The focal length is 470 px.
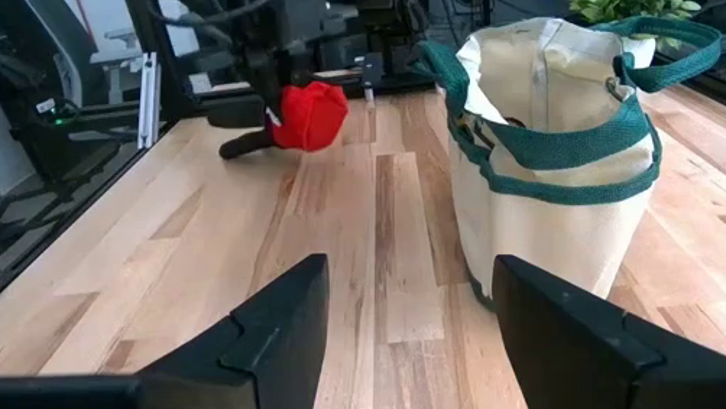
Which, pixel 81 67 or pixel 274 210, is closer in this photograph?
pixel 274 210

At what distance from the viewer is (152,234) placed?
455 mm

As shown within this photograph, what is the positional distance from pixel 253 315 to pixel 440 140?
1.636 feet

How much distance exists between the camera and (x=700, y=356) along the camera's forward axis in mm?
61

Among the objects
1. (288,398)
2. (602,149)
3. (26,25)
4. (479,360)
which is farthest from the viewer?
(26,25)

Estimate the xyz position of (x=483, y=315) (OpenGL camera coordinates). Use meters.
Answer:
(0.078, -0.071, -0.302)

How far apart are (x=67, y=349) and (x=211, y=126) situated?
1.435 feet

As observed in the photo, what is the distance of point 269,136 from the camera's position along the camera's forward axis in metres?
0.528

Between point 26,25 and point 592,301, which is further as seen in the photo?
point 26,25

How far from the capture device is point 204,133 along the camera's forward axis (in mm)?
693

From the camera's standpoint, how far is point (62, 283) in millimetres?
402

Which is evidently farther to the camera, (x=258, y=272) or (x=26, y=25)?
(x=26, y=25)

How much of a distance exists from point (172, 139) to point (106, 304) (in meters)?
0.377

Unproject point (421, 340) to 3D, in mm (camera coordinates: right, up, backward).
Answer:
(37, -84, -293)

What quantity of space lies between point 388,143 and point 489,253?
0.312 metres

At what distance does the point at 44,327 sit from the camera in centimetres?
35.6

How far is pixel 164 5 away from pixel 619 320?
2.640ft

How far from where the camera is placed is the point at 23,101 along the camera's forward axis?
87.7cm

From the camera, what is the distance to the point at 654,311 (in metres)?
0.287

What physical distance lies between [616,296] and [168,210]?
0.418 m

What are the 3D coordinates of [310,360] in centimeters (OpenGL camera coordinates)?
(-1.0, -2.9, -8.8)

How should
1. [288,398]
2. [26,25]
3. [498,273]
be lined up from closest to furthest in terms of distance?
[288,398] → [498,273] → [26,25]

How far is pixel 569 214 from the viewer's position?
233 millimetres
